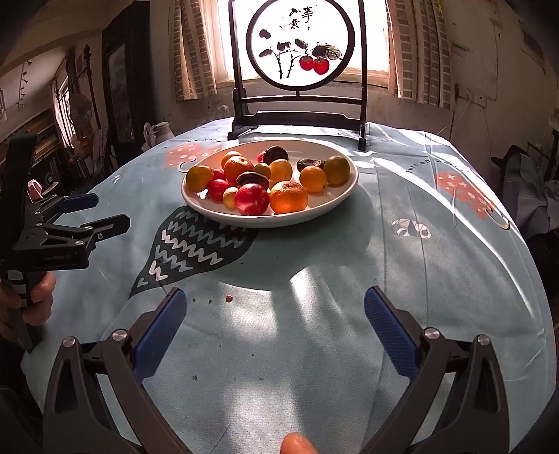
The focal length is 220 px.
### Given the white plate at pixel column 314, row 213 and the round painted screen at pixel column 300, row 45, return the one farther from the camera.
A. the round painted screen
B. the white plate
A. the round painted screen

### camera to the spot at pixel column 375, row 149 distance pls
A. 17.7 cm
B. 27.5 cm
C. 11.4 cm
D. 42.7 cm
D. 42.7 cm

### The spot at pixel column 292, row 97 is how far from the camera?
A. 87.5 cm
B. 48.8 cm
B. 48.8 cm

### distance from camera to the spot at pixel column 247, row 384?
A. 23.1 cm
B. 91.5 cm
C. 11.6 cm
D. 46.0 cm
C. 11.6 cm

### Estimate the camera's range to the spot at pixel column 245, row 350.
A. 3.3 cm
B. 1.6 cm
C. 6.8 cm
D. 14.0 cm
D. 14.0 cm

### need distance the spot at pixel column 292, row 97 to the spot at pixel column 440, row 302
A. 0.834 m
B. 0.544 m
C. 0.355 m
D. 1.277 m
B. 0.544 m

